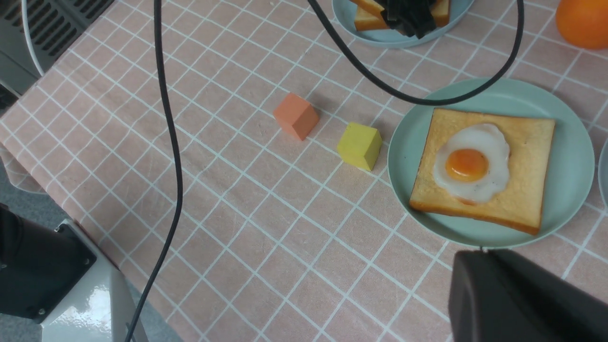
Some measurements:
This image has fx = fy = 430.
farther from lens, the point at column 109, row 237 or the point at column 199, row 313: The point at column 109, row 237
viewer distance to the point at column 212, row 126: 57.3 cm
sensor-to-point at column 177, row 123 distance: 59.3 cm
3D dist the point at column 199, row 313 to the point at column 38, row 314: 19.7 cm
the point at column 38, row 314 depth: 49.5 cm
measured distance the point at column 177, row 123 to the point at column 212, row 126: 5.6 cm
